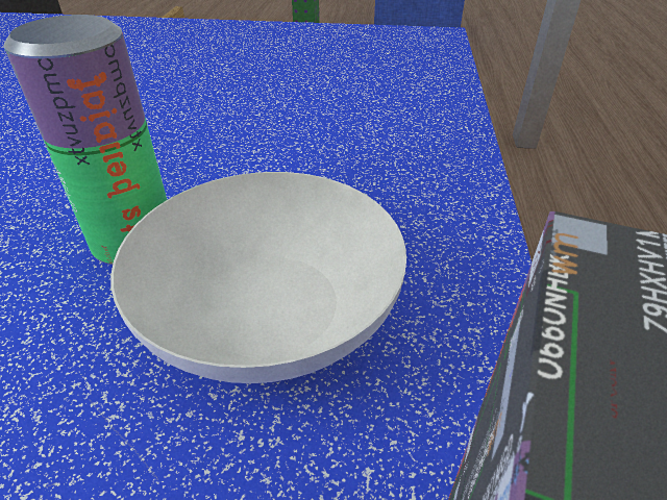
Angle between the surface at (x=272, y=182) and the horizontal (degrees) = 80
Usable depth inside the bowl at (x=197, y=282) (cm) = 4.0
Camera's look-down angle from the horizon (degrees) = 41
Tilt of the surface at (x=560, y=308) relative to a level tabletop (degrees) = 0
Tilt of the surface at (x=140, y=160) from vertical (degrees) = 0
